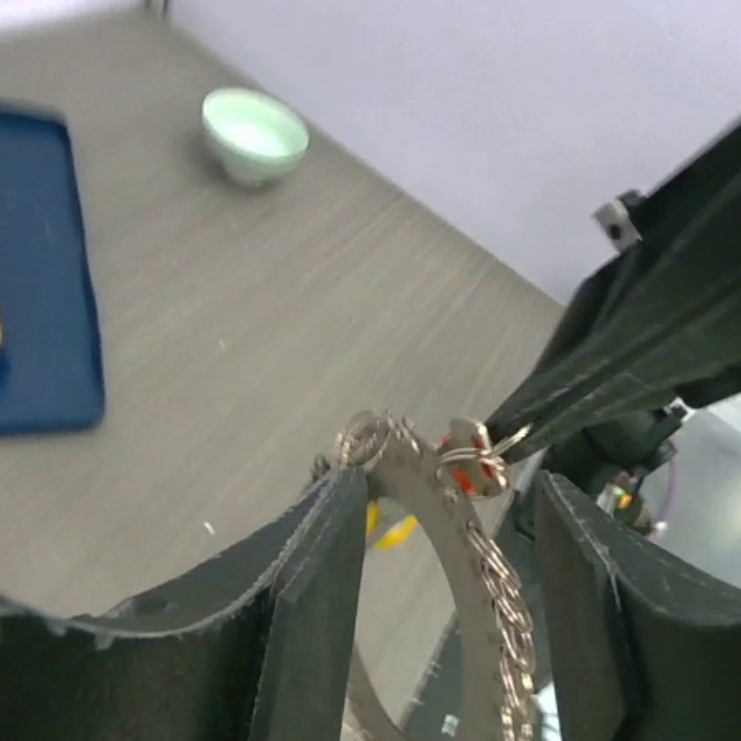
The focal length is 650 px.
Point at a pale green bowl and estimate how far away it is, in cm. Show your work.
Pixel: (253, 133)
Edges: (221, 89), (283, 173)
Span in pixels = √((283 - 221)² + (173 - 89)²) = 104 px
Physical span ≈ 11.3 cm
Distance = focal length · physical span / span in pixels = 650 · 11.3 / 104 = 70.6 cm
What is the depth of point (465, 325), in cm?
72.0
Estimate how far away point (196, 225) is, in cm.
62.2
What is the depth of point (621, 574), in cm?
8.3
